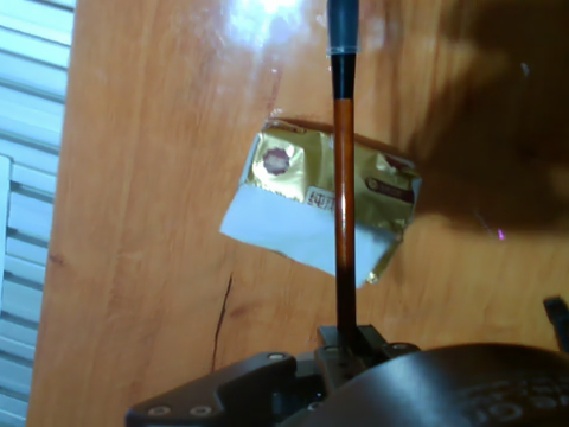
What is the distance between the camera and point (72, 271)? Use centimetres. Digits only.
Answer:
48.4
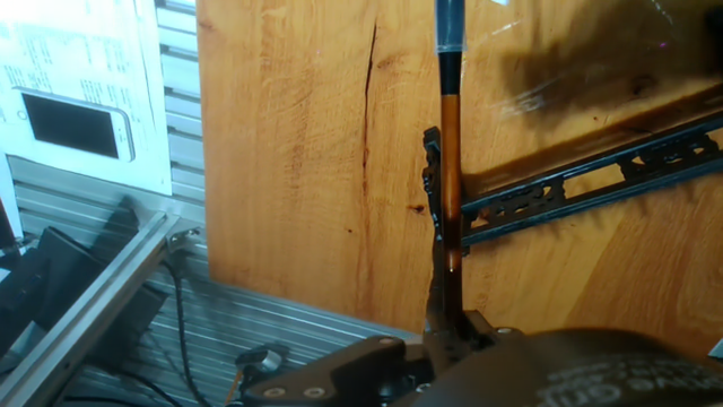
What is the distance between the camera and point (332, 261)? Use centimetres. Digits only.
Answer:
61.8
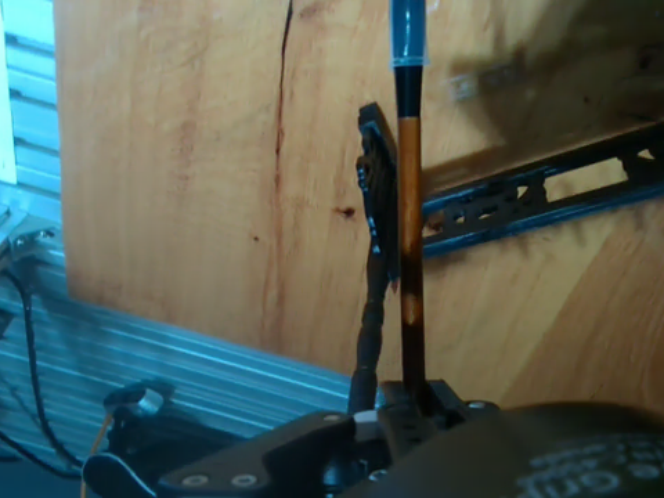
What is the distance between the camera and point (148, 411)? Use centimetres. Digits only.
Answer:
66.9
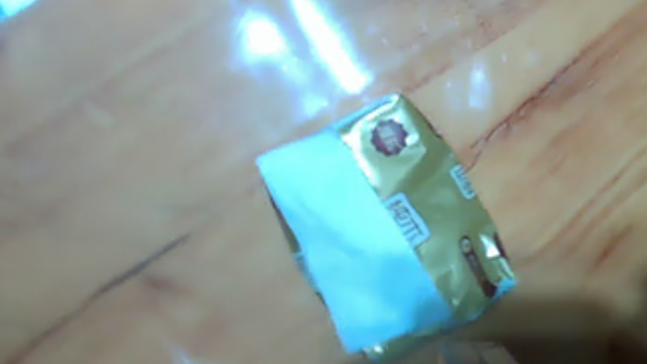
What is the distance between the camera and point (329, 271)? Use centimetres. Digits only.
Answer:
46.9
